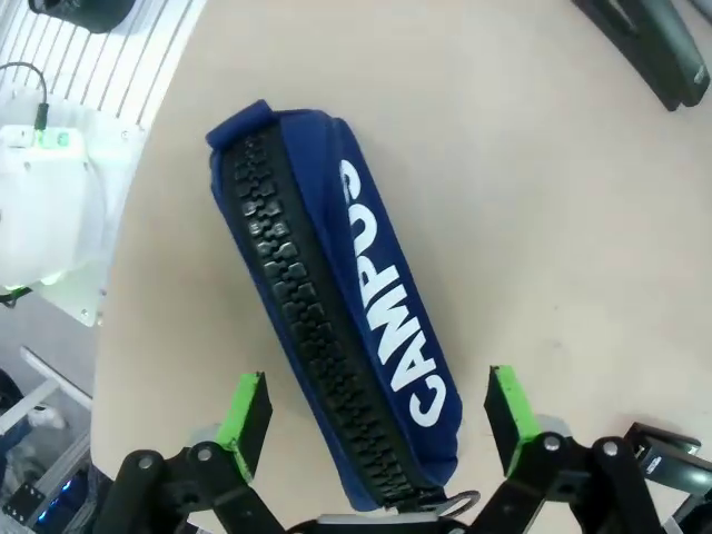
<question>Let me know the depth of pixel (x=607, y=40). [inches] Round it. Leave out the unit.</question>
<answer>7</answer>
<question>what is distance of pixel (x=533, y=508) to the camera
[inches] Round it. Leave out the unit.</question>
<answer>3</answer>
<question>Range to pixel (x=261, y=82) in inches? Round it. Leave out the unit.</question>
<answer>8</answer>
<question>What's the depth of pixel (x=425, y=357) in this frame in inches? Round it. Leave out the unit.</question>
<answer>8</answer>
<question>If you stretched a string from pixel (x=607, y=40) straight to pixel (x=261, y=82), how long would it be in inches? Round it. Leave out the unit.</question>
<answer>9</answer>
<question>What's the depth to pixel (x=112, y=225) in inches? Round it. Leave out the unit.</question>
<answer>15</answer>
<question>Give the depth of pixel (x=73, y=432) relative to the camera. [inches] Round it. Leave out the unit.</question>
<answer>52</answer>
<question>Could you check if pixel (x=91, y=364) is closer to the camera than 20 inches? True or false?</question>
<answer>false</answer>
